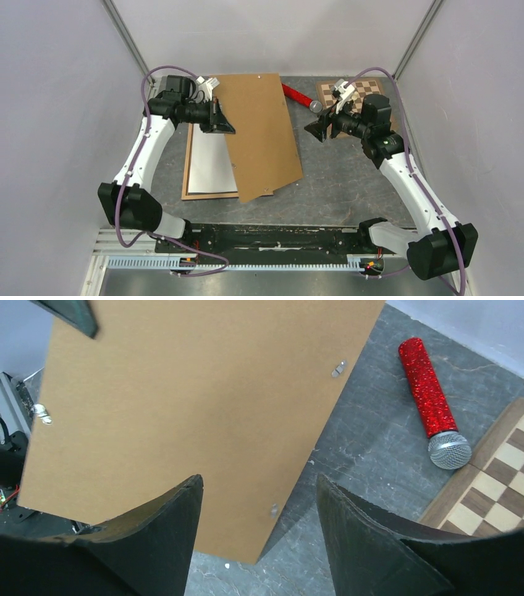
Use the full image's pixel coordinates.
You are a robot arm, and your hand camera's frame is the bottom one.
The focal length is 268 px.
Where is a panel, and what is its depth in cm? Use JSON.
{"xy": [198, 411], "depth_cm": 29.6}
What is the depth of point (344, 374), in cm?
30.5
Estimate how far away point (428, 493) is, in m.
0.384
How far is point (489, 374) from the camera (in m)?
0.442
